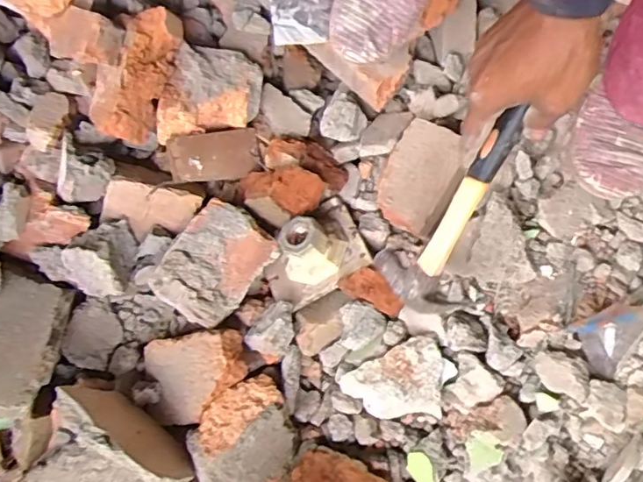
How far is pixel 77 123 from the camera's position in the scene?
67.1 cm

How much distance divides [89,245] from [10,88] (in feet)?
0.699

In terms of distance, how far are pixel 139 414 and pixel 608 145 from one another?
60.2 centimetres

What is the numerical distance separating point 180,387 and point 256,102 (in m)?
0.371

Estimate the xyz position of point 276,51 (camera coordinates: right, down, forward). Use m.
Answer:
(-0.064, -0.271, 0.774)

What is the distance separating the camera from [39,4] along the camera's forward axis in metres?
0.636

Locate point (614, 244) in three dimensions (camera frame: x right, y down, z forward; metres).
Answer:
(0.312, 0.003, 0.590)

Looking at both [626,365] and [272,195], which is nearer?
[626,365]

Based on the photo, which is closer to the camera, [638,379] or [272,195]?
[638,379]

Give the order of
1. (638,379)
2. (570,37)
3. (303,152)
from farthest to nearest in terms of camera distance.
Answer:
(303,152), (638,379), (570,37)

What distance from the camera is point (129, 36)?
655 mm

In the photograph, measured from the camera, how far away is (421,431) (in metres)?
0.644

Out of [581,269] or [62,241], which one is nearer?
[581,269]

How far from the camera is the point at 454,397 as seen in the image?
62.6 cm

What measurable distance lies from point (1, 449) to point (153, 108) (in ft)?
1.483

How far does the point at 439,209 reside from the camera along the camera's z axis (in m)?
0.634

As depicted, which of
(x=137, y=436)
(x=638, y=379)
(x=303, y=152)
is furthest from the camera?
(x=303, y=152)

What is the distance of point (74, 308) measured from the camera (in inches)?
26.66

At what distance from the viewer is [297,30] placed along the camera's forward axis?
2.325 feet

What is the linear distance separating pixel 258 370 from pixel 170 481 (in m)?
0.160

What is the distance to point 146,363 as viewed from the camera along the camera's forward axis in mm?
668

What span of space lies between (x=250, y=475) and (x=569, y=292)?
1.318ft

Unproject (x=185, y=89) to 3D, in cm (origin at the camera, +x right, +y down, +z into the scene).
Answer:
(-16.8, -18.7, 66.7)
